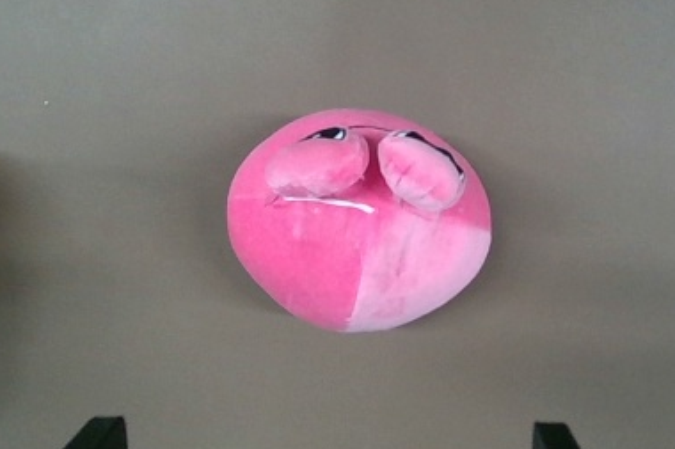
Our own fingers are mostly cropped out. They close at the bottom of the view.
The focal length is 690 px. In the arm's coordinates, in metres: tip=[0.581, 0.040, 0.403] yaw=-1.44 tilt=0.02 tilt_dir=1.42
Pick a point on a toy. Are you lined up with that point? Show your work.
Toy: at (356, 213)
Spot straight below the gripper: (369, 239)
Gap right in the image ≈ -0.009 m
Gap up in the image ≈ 0.016 m
Image right, in the arm's axes = (cos(yaw), sin(yaw)) = (cos(-1.44), sin(-1.44)) = (0.130, -0.991)
Image up, in the arm's axes = (-sin(yaw), cos(yaw)) = (0.991, 0.130)
Move = gap right · image right + gap up · image up = -0.009 · (0.130, -0.991) + 0.016 · (0.991, 0.130) = (0.015, 0.011) m
New position = tip + move = (0.581, 0.040) + (0.015, 0.011) = (0.596, 0.051) m
Distance to move = √(0.015² + 0.011²) = 0.019 m
Lined up (within 0.02 m)? 0.019 < 0.02, so yes
